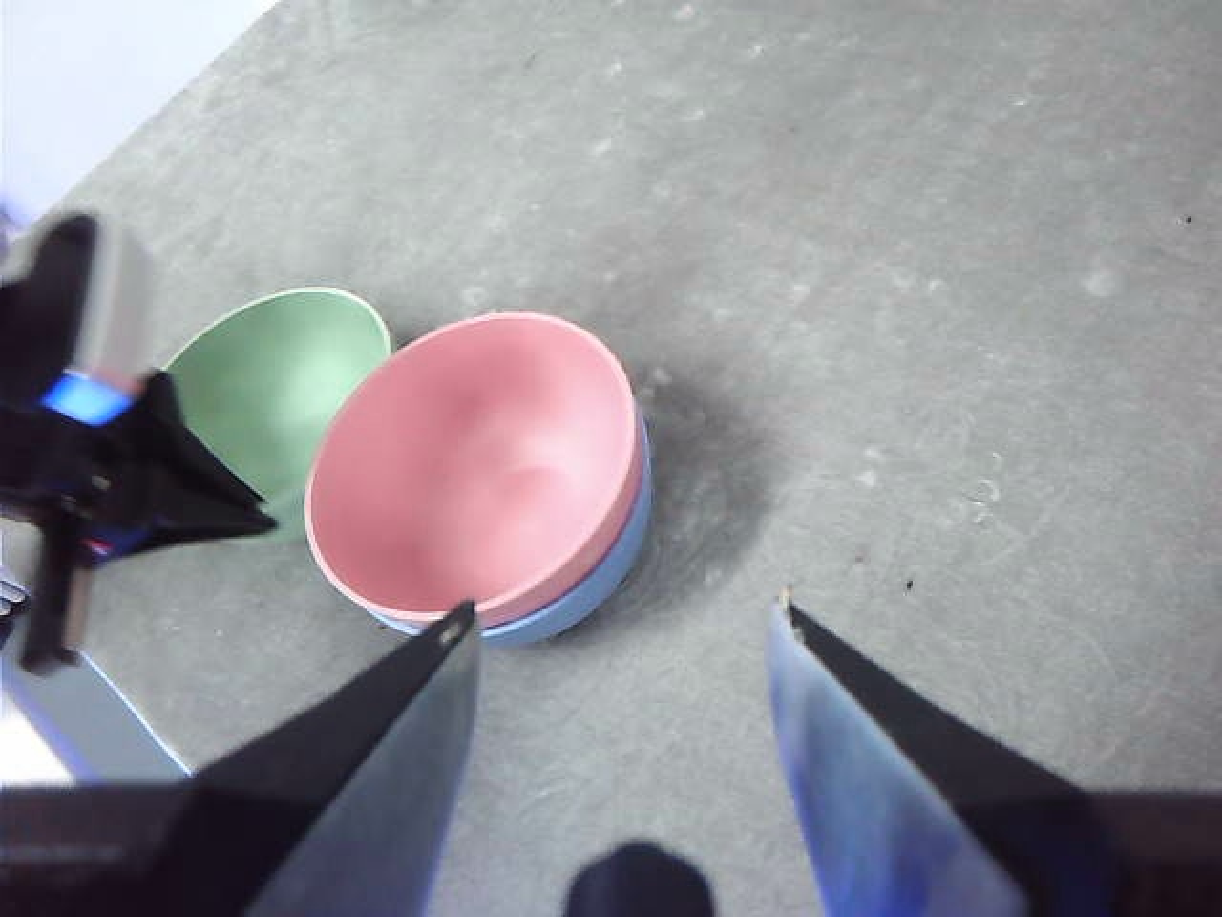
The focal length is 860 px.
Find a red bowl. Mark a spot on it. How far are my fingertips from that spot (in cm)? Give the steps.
Where the fingertips would meet: at (625, 622), depth ~ 13.4 cm
Red bowl: at (478, 472), depth ~ 43.5 cm
Ahead = object depth - fingertip depth = 43.5 - 13.4 = 30.1 cm
Right of the fingertips ~ -7.5 cm
Down from the fingertips ~ -1.7 cm
Distance = sqrt(ahead**2 + right**2 + down**2) = sqrt(30.1**2 + (-7.5)**2 + (-1.7)**2) = 31.1 cm
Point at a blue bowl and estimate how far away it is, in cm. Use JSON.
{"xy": [575, 606], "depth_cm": 35.8}
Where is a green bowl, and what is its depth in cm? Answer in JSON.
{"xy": [264, 377], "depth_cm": 52.8}
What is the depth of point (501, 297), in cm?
53.3
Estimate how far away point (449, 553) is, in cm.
42.0
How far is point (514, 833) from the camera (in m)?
0.37
